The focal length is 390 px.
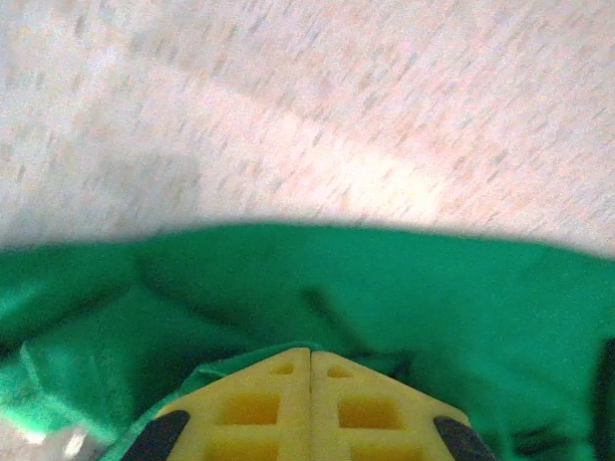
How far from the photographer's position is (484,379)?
19.5 cm

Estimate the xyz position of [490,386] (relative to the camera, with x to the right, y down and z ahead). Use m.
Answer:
(0.093, 0.079, 0.196)

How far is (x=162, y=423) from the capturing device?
60 mm

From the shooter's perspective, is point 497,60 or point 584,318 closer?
point 497,60

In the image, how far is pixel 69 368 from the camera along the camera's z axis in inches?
4.60

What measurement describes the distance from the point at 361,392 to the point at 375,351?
111mm

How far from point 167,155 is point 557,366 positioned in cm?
23.0

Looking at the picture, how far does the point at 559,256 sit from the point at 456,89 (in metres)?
0.11

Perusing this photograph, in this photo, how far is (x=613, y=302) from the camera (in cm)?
22.2

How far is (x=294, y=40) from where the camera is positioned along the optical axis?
14.9 cm

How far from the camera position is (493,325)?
0.657ft

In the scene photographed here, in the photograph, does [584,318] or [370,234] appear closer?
[370,234]

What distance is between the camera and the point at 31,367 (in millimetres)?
113

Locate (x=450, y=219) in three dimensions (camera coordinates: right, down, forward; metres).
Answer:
(0.068, -0.005, 0.186)

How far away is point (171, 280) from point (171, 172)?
0.129ft

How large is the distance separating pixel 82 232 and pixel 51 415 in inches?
2.32

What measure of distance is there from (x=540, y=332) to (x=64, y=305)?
22.5 centimetres

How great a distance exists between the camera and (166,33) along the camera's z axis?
5.25 inches

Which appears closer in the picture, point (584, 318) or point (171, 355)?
point (171, 355)

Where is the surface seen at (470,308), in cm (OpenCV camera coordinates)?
(8.2, 3.9, 19.5)

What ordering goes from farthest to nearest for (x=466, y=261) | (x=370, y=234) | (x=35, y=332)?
(x=466, y=261) > (x=370, y=234) > (x=35, y=332)

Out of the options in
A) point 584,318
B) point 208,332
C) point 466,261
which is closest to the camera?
point 208,332

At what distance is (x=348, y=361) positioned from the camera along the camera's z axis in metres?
0.08
